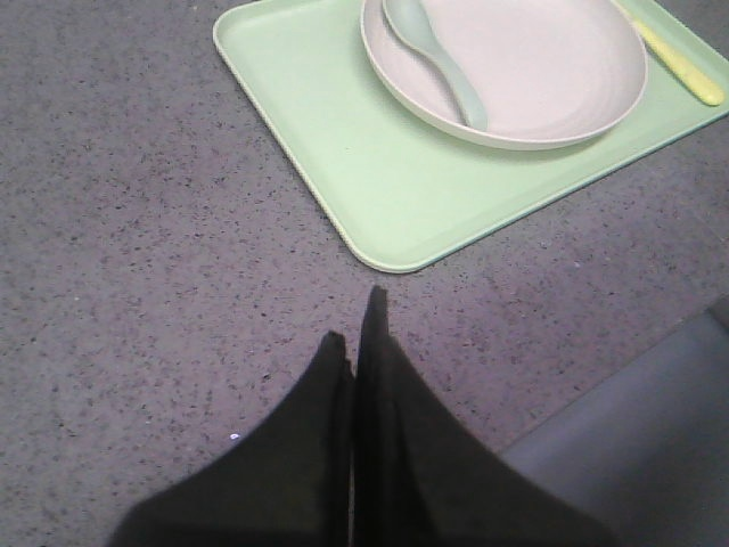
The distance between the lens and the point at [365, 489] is 0.092 m.
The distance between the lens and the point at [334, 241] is 0.358 m.
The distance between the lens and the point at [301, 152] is 0.390 m.
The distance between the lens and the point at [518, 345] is 0.332 m.
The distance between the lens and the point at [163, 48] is 0.433 m.
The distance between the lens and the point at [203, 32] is 0.446 m.
